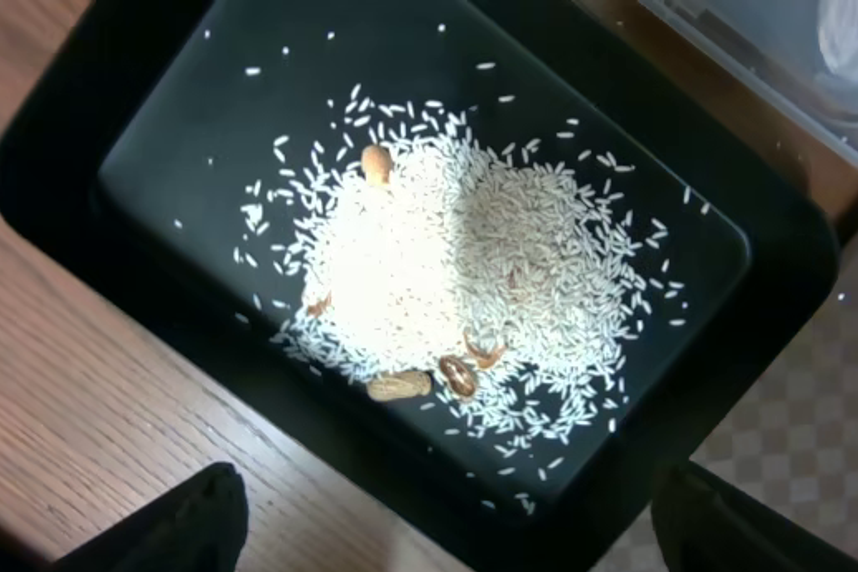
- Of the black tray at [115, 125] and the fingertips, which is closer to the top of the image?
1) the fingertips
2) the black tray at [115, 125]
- 2) the black tray at [115, 125]
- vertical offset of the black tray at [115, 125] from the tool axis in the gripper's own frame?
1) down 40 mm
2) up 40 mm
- 2) up 40 mm
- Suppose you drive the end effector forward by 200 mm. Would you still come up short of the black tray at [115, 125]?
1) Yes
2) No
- 2) No
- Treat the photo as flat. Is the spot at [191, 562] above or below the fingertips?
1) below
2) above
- 1) below
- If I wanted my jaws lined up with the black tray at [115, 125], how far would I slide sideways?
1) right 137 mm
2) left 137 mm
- 2) left 137 mm
